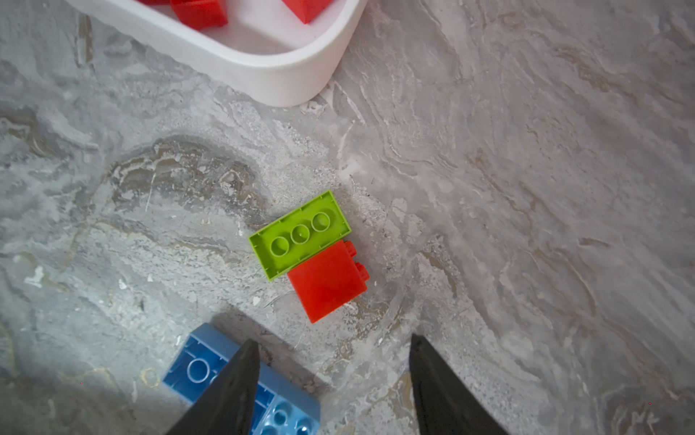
what depth is the lime-green brick at
Roughly 17.0 centimetres.
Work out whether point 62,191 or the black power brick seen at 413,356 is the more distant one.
I can't answer that: there isn't a black power brick in the photo.
